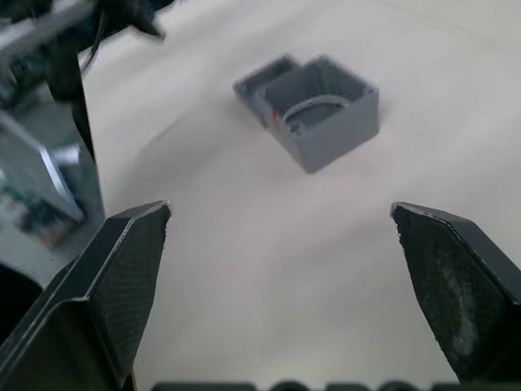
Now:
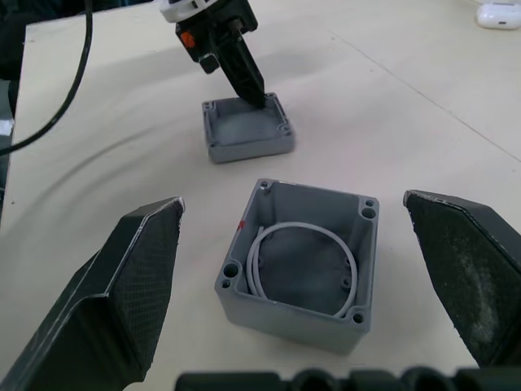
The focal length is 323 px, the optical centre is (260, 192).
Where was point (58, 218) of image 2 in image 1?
[151, 199]
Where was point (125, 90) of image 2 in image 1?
[171, 96]
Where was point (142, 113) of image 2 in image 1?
[188, 109]
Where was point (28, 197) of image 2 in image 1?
[126, 191]
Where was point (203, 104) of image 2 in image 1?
[233, 87]
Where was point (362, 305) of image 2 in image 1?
moved
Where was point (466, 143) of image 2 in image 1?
[472, 49]
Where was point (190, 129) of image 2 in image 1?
[228, 110]
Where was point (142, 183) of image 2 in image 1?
[202, 160]
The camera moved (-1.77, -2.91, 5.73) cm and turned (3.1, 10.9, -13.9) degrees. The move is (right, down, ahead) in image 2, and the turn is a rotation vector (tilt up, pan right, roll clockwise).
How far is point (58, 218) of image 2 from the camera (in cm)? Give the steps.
Same point in image 1: (151, 199)
Lens distortion: small
Without the rotation = (151, 199) rotated by (-3.1, -10.9, 13.9) degrees = (77, 181)
Shift in y = 181 - 218 = -37 px
Pixels from centre = 181 - 192 = -11 px
Depth = (focal length * move down - pixels from centre * move ahead) / shift = (323 * (-2.91) - (-11) * 5.73) / (-37) = (-939.93 - (-63.03)) / (-37) = -876.9 / (-37) = 23.7 cm
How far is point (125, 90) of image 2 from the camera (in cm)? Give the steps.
Same point in image 1: (171, 96)
Lens distortion: small
Without the rotation = (171, 96) rotated by (-3.1, -10.9, 13.9) degrees = (129, 82)
Shift in y = 82 - 90 = -8 px, too small to triangulate
Depth ~ 34.5 cm
